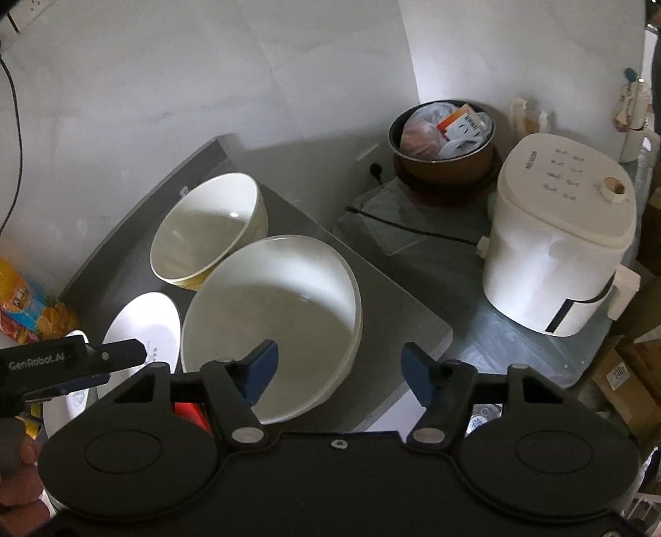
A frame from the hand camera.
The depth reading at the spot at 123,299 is 38.6 cm.
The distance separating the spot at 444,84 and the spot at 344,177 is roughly 35.9 cm.
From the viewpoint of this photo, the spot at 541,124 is 41.1 cm away.
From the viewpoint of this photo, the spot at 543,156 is 30.5 cm away.
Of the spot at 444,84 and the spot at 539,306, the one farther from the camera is the spot at 444,84.
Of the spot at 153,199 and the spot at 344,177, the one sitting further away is the spot at 344,177.
